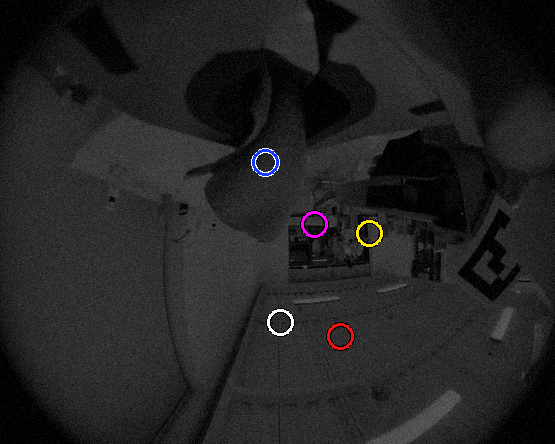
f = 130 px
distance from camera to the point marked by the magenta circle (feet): 15.7
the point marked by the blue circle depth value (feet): 0.2
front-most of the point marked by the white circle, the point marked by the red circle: point marked by the red circle
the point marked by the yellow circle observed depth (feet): 15.2
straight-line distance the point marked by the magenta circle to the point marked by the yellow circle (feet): 7.4
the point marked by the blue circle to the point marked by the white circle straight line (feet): 11.4
